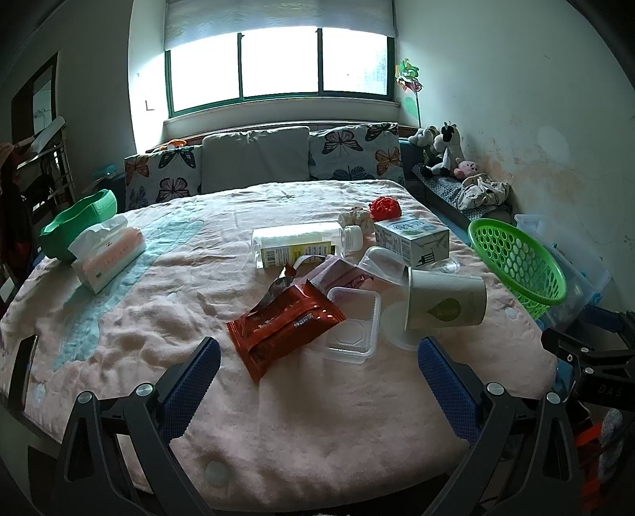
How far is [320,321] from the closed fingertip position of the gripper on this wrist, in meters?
0.092

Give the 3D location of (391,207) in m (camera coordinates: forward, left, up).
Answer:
(0.370, -0.120, 0.100)

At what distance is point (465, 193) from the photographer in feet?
3.298

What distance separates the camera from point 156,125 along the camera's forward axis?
137.6 centimetres

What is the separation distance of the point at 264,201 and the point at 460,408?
573 millimetres

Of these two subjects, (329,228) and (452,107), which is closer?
(329,228)

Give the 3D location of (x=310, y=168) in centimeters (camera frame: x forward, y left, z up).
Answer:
(121.1, 3.1, 53.9)

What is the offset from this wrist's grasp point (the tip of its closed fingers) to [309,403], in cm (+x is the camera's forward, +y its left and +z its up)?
(6.4, 0.6, -8.3)

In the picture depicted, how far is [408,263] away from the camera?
294 mm

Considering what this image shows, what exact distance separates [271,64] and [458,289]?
2274mm

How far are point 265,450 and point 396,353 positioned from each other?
0.159m

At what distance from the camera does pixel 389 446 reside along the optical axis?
6.20 inches

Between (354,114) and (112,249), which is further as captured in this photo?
(354,114)

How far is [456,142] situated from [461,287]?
4.522 feet

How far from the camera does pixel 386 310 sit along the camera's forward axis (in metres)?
0.283

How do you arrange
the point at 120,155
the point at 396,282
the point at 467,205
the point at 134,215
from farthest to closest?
the point at 120,155, the point at 467,205, the point at 134,215, the point at 396,282

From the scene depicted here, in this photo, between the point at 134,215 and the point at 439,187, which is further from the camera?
the point at 439,187

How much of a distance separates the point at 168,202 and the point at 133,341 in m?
0.523

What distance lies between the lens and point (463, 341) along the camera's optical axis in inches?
9.33

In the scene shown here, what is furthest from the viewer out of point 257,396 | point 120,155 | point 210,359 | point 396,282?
point 120,155

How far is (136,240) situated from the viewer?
1.262 ft

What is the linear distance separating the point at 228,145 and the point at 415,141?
1128mm

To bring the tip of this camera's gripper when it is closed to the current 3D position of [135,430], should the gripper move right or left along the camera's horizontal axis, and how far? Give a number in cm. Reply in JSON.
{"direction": "left", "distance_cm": 5.0}

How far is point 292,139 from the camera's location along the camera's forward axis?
1.139m

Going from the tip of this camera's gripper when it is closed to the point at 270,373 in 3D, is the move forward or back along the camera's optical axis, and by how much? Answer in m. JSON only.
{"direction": "forward", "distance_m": 0.086}

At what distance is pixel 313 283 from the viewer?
280mm

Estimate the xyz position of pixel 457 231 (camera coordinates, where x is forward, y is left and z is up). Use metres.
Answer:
(1.066, -0.705, 0.195)
